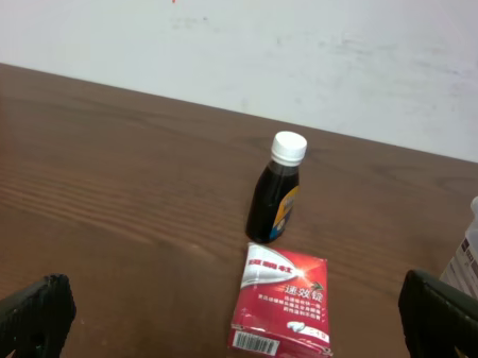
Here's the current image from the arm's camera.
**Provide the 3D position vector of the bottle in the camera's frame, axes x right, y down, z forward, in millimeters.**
[44, 19, 320]

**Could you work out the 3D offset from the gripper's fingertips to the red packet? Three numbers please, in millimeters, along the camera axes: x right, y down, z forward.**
[36, 74, 141]

